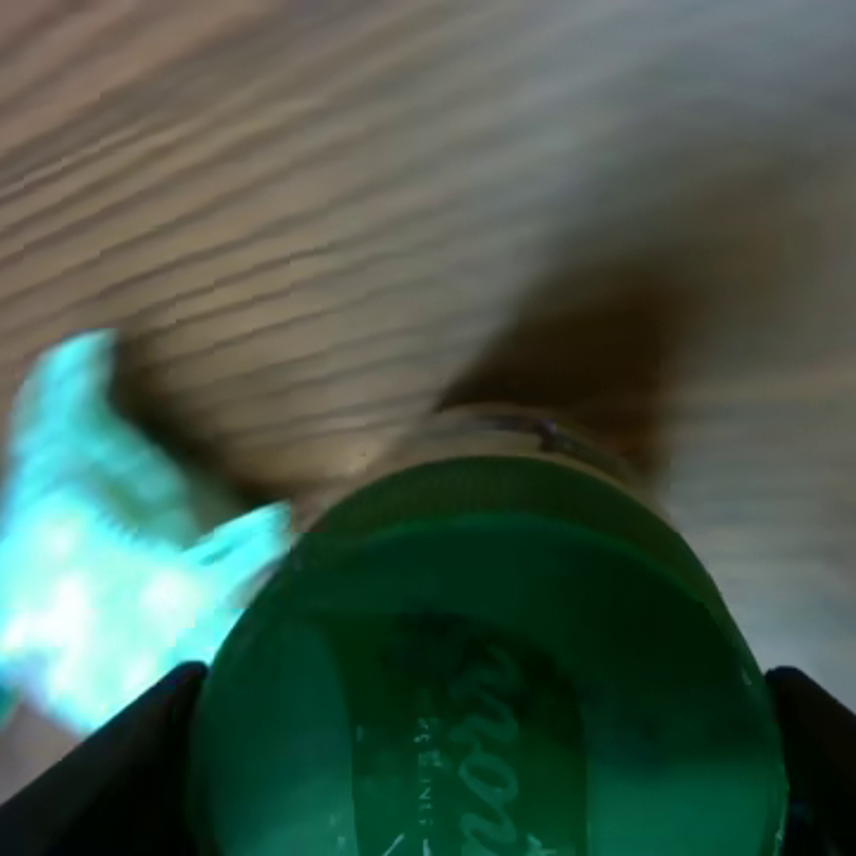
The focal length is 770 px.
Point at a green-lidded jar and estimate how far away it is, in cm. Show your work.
Position in the image: (483, 693)
Endpoints: (231, 632), (738, 632)
Span in the image = 738 − 231 = 507 px
Real span ≈ 4.7 cm
Distance = focal length × real span / span in the image = 770 × 4.7 / 507 = 7.1 cm
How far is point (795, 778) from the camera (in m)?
0.079
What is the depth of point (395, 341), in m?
0.181
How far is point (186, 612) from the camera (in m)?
0.174
